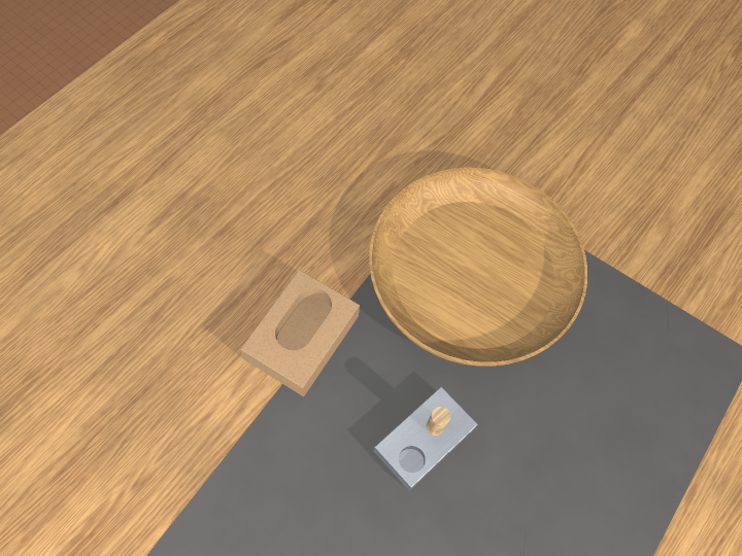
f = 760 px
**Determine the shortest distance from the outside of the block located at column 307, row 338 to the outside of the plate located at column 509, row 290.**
19 mm

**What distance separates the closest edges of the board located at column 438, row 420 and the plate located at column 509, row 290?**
25 mm

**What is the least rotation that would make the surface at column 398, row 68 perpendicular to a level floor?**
90°

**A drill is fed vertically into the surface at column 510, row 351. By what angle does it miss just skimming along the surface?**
53°

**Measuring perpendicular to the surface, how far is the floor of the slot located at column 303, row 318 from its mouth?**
21 mm

